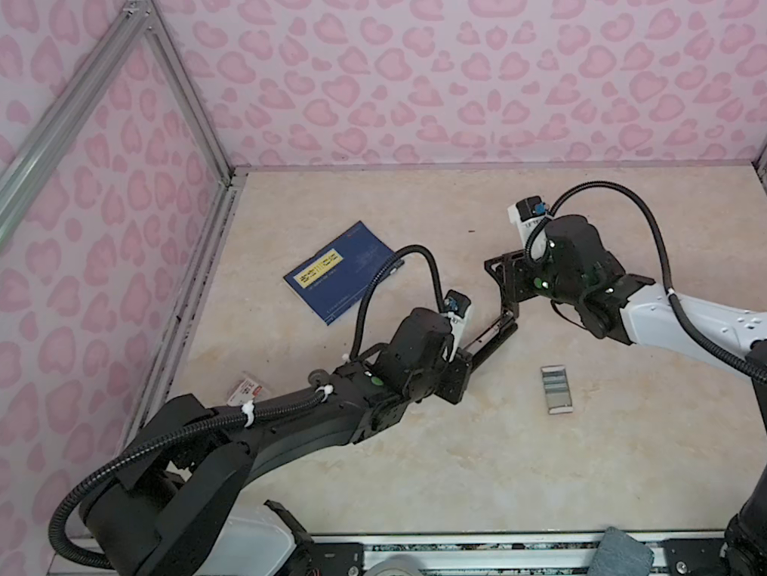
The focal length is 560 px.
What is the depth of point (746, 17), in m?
1.00
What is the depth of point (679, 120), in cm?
117.9
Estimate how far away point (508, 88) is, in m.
1.11
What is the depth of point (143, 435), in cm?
45.9
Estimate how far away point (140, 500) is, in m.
0.45
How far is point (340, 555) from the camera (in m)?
0.76
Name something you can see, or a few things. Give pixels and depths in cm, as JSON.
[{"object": "silver staple tray", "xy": [555, 384], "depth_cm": 91.5}]
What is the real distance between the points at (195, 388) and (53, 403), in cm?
20.2
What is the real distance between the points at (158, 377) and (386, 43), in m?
0.71
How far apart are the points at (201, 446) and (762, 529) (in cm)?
59.5
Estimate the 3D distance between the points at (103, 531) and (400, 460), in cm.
46.3
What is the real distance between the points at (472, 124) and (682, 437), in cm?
69.2
